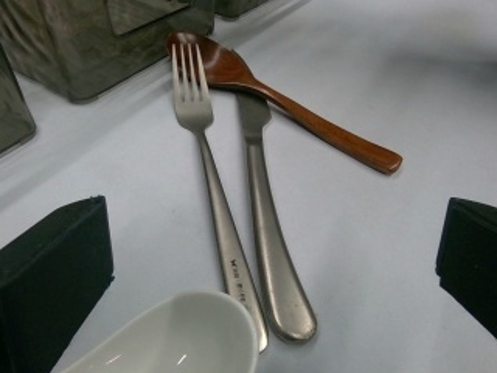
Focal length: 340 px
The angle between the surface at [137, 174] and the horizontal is 0°.
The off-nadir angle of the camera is 42°.
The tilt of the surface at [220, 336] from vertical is 50°.
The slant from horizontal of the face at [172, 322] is 41°.
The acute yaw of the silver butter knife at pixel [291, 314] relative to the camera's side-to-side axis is 84°.
